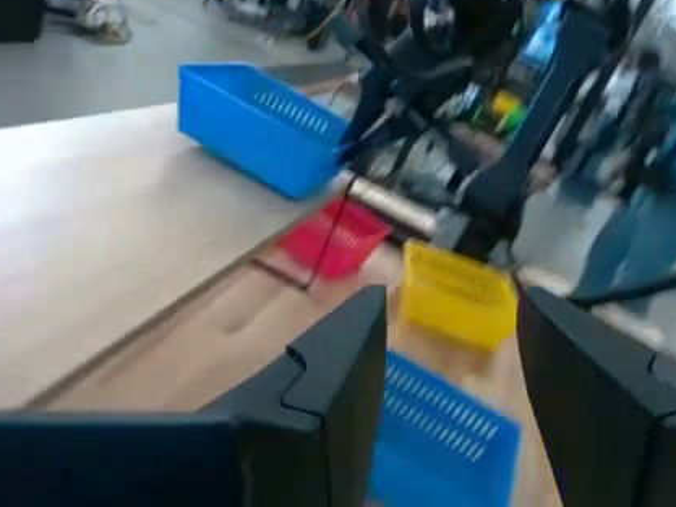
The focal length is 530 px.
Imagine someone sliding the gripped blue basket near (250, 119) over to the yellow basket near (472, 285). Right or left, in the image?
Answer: Right
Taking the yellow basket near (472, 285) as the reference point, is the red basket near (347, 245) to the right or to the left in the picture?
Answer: Left
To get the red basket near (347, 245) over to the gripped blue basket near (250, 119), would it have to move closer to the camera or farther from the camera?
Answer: Closer
